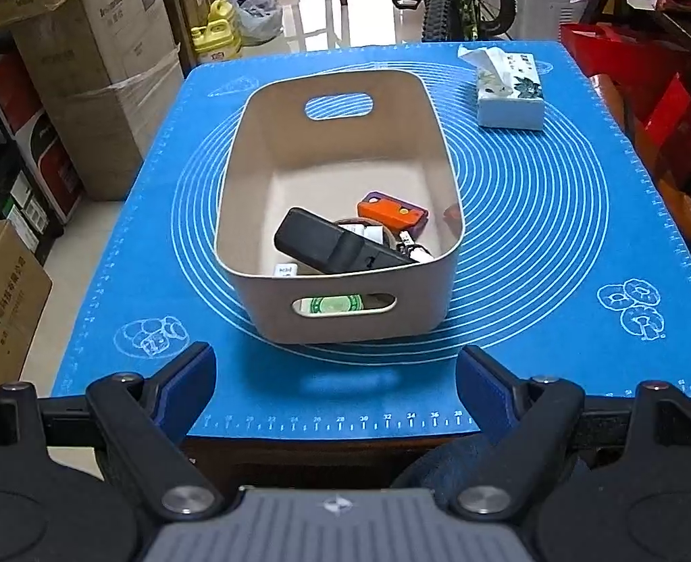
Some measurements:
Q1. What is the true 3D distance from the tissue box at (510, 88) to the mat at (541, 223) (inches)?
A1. ~8 inches

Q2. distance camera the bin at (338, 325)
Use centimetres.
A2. ~42 centimetres

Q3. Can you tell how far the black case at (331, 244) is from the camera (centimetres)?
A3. ~47 centimetres

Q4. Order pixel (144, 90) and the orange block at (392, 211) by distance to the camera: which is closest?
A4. the orange block at (392, 211)

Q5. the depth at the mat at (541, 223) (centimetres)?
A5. ~52 centimetres

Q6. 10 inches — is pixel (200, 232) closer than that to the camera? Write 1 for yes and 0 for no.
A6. 0

